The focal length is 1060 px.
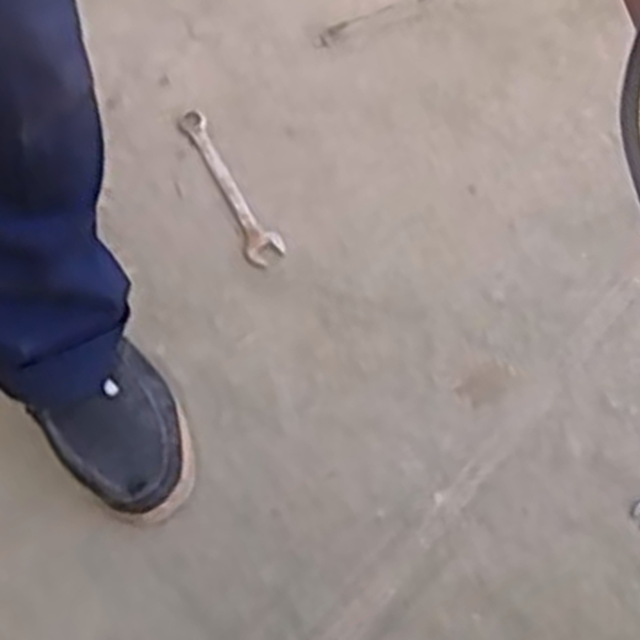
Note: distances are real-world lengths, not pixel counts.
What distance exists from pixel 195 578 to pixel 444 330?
0.301 metres

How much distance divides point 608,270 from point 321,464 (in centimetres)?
33.0

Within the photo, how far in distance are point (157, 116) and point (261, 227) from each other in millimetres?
171

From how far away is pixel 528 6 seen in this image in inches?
44.63

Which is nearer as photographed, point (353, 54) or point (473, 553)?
point (473, 553)

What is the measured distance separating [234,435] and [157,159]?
0.305 m

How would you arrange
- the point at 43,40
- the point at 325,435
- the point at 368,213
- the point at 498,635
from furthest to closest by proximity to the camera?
the point at 368,213
the point at 325,435
the point at 498,635
the point at 43,40

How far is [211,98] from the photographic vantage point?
1.093 metres

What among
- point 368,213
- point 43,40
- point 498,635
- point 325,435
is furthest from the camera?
point 368,213

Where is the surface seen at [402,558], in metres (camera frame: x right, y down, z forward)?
(0.066, 0.191, 0.860)

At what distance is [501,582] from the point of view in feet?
2.778

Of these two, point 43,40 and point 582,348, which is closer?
point 43,40

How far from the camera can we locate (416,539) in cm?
86.7

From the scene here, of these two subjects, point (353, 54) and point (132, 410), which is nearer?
point (132, 410)

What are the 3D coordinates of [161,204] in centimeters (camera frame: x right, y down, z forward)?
(-15.1, -11.1, 103.4)

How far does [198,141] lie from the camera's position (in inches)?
42.05

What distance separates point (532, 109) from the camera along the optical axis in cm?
107.4

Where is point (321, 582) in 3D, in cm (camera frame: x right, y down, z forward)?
(0.3, 20.7, 85.5)

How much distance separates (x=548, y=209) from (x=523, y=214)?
0.085ft

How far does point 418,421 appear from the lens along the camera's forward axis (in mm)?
916

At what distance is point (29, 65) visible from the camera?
0.584 metres

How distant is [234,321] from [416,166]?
0.242 m

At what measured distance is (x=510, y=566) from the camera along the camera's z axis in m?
0.852
